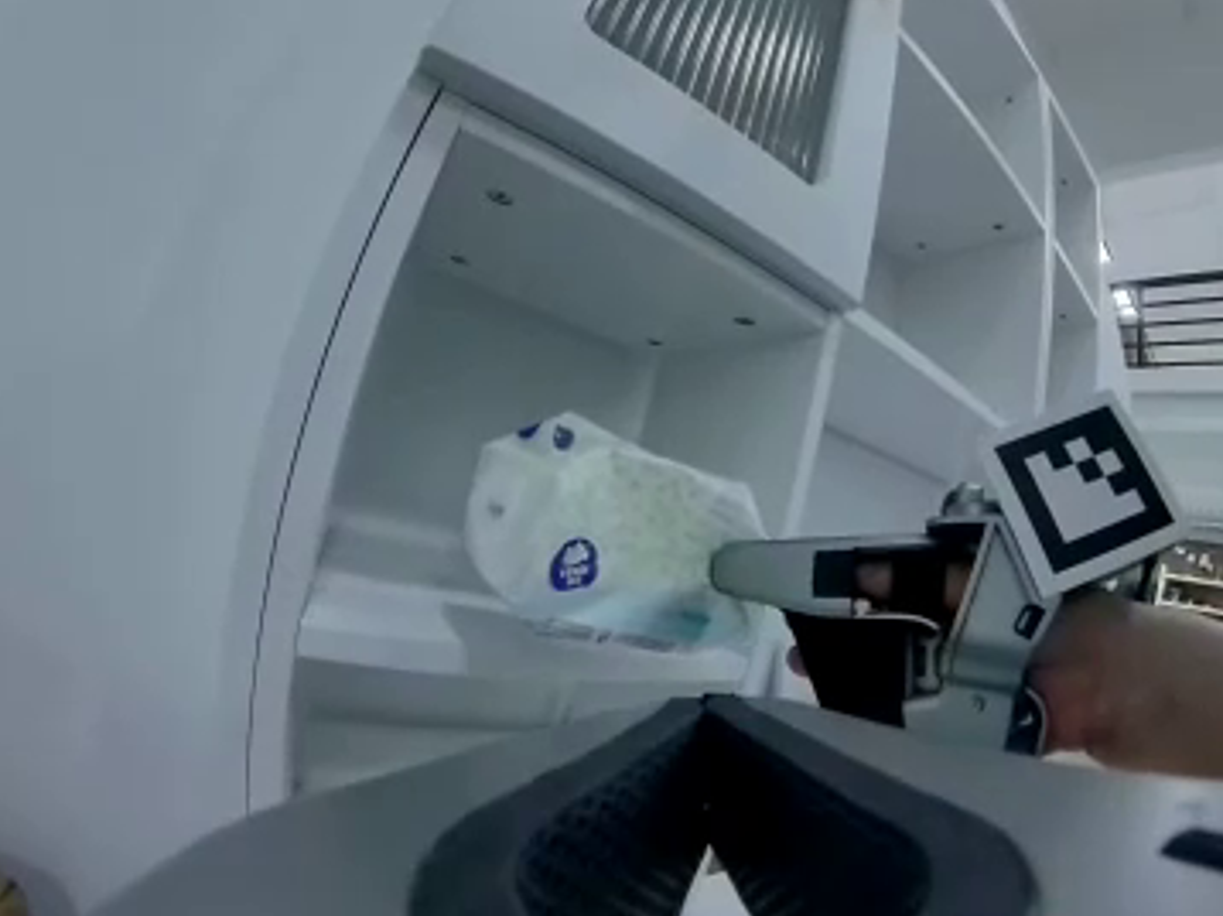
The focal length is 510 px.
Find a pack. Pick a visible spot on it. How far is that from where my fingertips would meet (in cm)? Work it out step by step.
Where the fingertips would meet: at (723, 667), depth ~ 11.0 cm
Pack: at (599, 541), depth ~ 21.3 cm
Forward = object depth - fingertip depth = 21.3 - 11.0 = 10.3 cm
Right of the fingertips ~ -4.5 cm
Down from the fingertips ~ -0.6 cm
Straight-line distance = sqrt(forward**2 + right**2 + down**2) = sqrt(10.3**2 + (-4.5)**2 + (-0.6)**2) = 11.3 cm
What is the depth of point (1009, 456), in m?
0.173
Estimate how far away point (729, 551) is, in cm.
23.8
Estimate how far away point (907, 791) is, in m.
0.064
